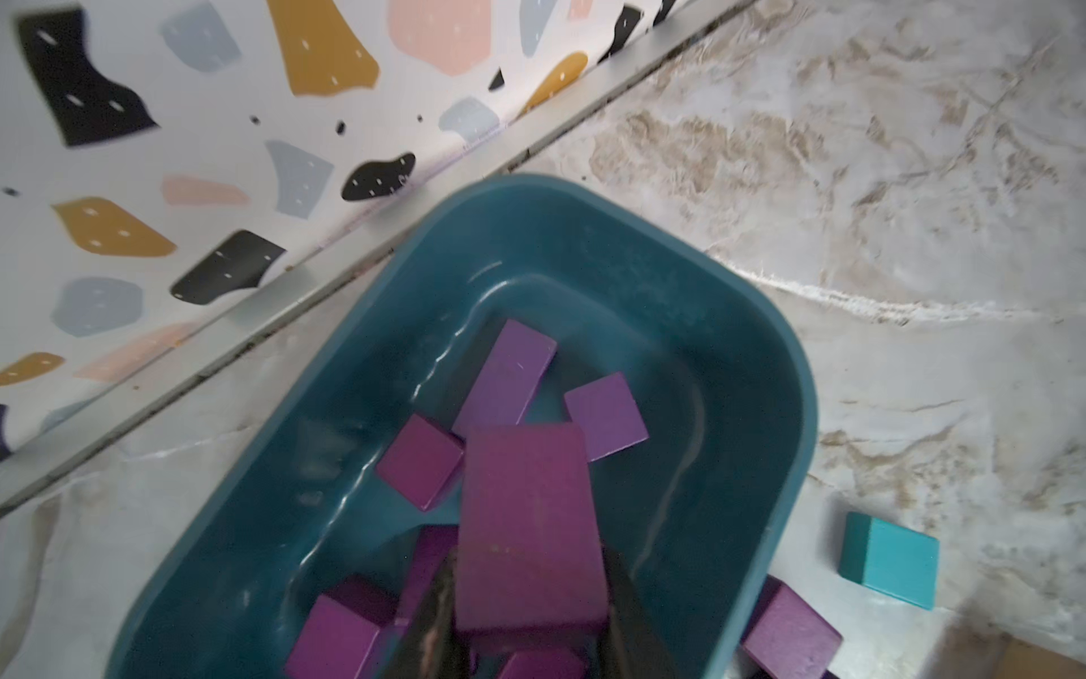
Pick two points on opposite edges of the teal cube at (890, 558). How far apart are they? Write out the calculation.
Actual size: about 2.8 cm
Edges: (880, 592), (901, 526)
Size in pixels = sqrt((901 - 880)^2 + (592 - 526)^2) = 69 px
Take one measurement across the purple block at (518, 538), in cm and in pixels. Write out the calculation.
Actual size: about 2.8 cm
Edges: (459, 542), (597, 535)
Size in pixels = sqrt((597 - 459)^2 + (542 - 535)^2) = 138 px
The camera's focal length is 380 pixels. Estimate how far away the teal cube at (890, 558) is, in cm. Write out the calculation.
Distance from the camera = focal length * actual size / size in pixels = 380 * 2.8 / 69 = 15.4 cm
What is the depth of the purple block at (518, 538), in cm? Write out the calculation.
Distance from the camera = focal length * actual size / size in pixels = 380 * 2.8 / 138 = 7.7 cm
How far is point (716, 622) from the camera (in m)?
0.123
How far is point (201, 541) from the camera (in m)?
0.125
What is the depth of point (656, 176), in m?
0.230
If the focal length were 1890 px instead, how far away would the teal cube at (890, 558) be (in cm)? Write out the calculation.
Distance from the camera = focal length * actual size / size in pixels = 1890 * 2.8 / 69 = 76.7 cm
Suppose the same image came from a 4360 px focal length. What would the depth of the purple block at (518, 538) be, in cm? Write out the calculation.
Distance from the camera = focal length * actual size / size in pixels = 4360 * 2.8 / 138 = 88.5 cm
